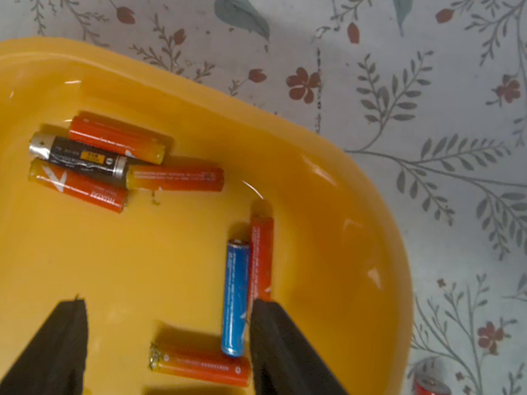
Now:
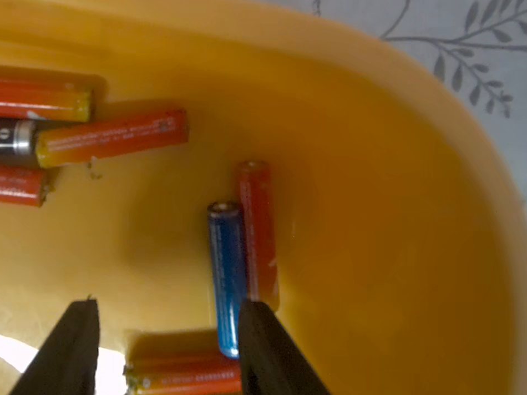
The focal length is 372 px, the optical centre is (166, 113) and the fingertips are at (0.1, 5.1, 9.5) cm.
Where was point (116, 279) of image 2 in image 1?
[156, 277]
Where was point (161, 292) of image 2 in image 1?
[186, 294]
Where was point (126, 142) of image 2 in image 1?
[182, 182]
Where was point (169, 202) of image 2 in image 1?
[202, 231]
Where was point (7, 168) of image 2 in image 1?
[104, 184]
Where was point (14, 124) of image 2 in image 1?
[116, 157]
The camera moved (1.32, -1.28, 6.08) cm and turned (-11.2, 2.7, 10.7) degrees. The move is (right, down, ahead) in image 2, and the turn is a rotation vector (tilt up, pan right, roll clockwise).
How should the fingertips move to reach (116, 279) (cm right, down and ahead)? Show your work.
Same point in image 1: (156, 277)
Lens distortion: small
Without the rotation = (156, 277) rotated by (11.2, -2.7, -10.7) degrees = (162, 197)
Shift in y = 197 - 279 = -82 px
Pixels from centre = 197 - 113 = 84 px
Depth = (focal length × move down - pixels from centre × move ahead) / shift = (372 × (-1.28) - 84 × 6.08) / (-82) = (-476.16 - 510.72) / (-82) = -986.88 / (-82) = 12.0 cm
Right of the camera ≈ -1.6 cm
Down from the camera ≈ 5.0 cm
Offset = (right, down, depth) - fingertips = (-1.6, 5.0, 12.0) - (0.1, 5.1, 9.5) = (-1.7, -0.1, 2.5) cm
Between the fingers? no
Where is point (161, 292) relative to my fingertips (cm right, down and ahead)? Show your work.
Same point in image 1: (186, 294)
Lens distortion: small
Without the rotation = (186, 294) rotated by (11.2, -2.7, -10.7) degrees = (192, 206)
Shift in y = 206 - 292 = -86 px
Pixels from centre = 206 - 113 = 93 px
Depth = (focal length × move down - pixels from centre × move ahead) / shift = (372 × (-1.28) - 93 × 6.08) / (-86) = (-476.16 - 565.44) / (-86) = -1041.6 / (-86) = 12.1 cm
Right of the camera ≈ -0.2 cm
Down from the camera ≈ 5.4 cm
Offset = (right, down, depth) - fingertips = (-0.2, 5.4, 12.1) - (0.1, 5.1, 9.5) = (-0.3, 0.3, 2.6) cm
Between the fingers? no
